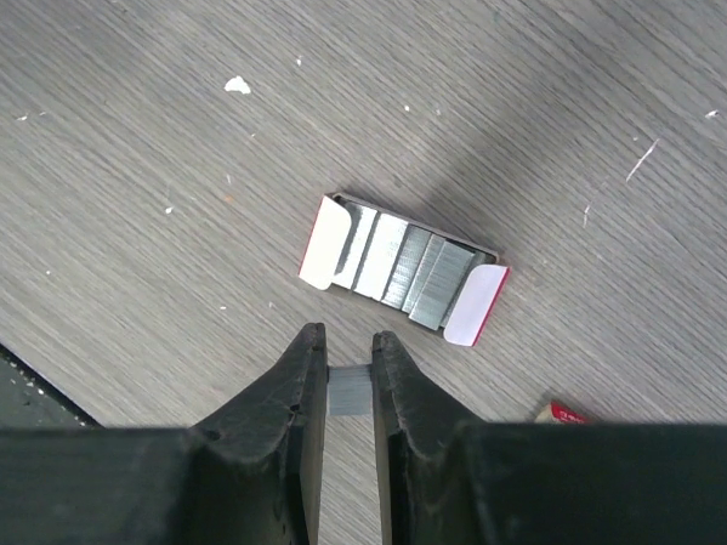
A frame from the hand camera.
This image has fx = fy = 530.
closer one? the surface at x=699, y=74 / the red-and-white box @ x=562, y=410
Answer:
The surface at x=699, y=74
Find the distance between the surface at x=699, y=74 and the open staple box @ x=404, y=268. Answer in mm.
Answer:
119 millimeters
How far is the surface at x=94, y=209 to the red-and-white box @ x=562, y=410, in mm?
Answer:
224 millimeters
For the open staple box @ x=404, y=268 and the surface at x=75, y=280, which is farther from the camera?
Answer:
The surface at x=75, y=280
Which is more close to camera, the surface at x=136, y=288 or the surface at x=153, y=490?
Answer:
The surface at x=153, y=490
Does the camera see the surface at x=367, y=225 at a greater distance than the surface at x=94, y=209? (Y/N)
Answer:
N
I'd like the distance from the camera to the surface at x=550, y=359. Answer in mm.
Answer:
215 millimeters
